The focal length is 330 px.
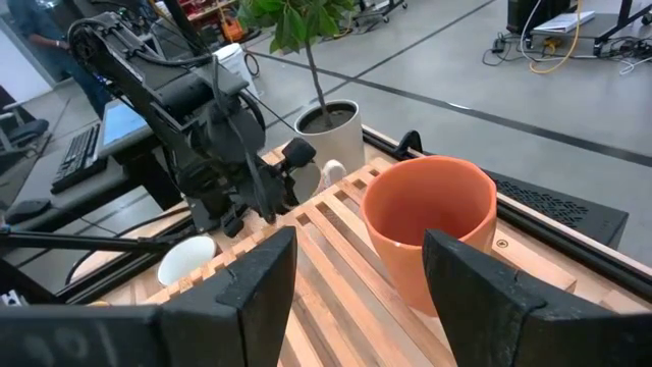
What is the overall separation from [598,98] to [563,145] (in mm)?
642

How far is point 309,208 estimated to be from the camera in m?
0.404

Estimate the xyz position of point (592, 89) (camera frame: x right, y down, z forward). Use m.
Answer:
(2.000, -0.736, 2.494)

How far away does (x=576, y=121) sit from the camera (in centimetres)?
225.4

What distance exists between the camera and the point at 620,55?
8.938 feet

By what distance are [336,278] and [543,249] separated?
333mm

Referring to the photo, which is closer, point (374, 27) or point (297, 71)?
point (297, 71)

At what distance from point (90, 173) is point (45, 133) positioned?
429.1 centimetres

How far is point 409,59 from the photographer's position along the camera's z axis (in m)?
3.997

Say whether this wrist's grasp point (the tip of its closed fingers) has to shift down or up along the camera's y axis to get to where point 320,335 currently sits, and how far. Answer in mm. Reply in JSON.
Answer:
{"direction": "down", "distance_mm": 111}

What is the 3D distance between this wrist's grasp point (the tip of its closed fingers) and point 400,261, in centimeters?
11.1

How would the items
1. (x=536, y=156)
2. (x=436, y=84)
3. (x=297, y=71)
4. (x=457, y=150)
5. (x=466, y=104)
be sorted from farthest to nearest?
(x=297, y=71) → (x=436, y=84) → (x=466, y=104) → (x=457, y=150) → (x=536, y=156)

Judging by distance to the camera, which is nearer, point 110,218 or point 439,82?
point 110,218

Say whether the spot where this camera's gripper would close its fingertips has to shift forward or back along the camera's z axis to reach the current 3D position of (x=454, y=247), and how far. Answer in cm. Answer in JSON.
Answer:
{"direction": "back", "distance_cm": 2.2}

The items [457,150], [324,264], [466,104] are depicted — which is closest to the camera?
[324,264]

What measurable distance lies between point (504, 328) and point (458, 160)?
183 millimetres

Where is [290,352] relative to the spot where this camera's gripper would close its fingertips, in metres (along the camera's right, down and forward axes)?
(-0.044, 0.122, 0.168)

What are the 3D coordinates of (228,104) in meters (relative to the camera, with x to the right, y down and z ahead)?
(-0.125, -0.099, 0.403)

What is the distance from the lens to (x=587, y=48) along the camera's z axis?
2.965 meters

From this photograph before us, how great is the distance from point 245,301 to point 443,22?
5280 mm

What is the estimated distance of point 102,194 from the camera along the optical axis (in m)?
0.966

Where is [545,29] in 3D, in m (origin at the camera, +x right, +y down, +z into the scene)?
(2.058, -1.499, 3.127)

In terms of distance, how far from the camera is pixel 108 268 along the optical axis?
2.290ft

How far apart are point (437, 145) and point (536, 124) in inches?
27.50

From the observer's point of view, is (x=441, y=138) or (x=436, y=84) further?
(x=436, y=84)

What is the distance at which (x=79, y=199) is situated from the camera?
94.7cm

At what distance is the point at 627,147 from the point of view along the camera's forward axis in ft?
6.367
